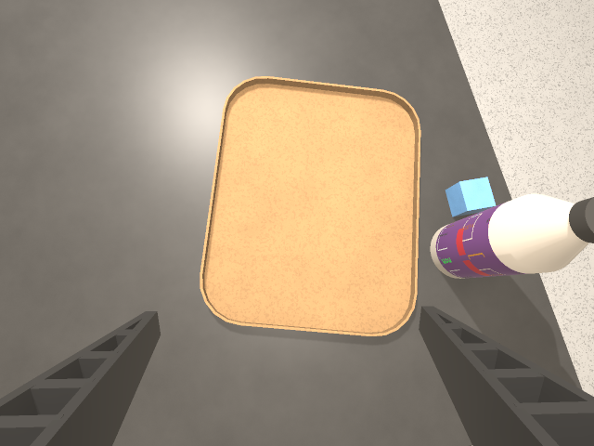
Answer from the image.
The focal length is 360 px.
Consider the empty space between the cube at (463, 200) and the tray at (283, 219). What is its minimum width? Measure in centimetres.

3.8 centimeters

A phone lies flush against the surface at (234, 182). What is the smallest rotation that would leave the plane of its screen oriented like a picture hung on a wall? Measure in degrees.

90°

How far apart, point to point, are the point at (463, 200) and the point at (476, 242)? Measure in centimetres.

9.0 centimeters

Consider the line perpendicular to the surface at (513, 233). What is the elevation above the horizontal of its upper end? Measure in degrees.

26°

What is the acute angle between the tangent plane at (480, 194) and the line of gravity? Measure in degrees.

90°

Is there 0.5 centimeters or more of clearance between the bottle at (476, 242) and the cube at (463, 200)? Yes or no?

Yes

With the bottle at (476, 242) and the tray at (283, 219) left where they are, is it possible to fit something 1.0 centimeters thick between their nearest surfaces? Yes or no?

Yes

